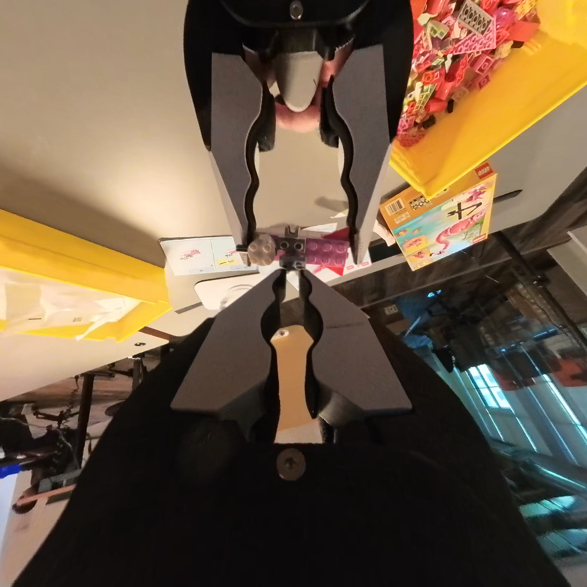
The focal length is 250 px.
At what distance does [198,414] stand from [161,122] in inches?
14.71

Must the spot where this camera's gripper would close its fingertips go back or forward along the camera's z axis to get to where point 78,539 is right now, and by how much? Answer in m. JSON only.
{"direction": "back", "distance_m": 0.111}

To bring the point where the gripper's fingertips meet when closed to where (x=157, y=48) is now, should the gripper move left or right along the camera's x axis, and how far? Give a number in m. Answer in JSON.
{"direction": "left", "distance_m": 0.138}

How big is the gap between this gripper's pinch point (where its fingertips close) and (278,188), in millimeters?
329

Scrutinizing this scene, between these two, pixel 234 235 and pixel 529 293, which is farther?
pixel 529 293

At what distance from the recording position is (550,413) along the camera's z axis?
4388mm

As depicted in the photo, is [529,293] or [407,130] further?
[529,293]

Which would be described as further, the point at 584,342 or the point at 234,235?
the point at 584,342

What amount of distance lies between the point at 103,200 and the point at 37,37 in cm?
18.6

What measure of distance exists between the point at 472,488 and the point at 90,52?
16.27 inches

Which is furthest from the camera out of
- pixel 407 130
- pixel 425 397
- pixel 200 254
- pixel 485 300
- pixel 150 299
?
pixel 485 300

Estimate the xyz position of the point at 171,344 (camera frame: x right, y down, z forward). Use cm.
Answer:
(-124.4, 51.4, 250.1)

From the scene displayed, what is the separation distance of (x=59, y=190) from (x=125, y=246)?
5.15 inches

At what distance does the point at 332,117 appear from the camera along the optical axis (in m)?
0.125

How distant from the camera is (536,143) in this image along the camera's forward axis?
1.548ft

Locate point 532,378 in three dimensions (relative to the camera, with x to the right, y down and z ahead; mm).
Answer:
(3691, 1315, 3804)

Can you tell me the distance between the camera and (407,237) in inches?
21.45

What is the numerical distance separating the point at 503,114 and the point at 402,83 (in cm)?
34.2

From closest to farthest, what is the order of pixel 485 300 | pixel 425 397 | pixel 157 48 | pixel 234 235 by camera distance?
pixel 425 397, pixel 234 235, pixel 157 48, pixel 485 300

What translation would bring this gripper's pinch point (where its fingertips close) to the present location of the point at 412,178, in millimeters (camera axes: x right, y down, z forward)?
(172, -153, 203)

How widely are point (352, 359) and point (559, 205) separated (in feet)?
9.900

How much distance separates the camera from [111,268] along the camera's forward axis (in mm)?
444

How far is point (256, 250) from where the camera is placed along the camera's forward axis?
0.137 meters

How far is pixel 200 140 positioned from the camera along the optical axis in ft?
1.106

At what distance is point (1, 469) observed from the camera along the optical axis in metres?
2.758

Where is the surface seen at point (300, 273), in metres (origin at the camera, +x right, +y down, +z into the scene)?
(0.004, -0.011, 0.129)

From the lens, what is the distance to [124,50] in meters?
0.248
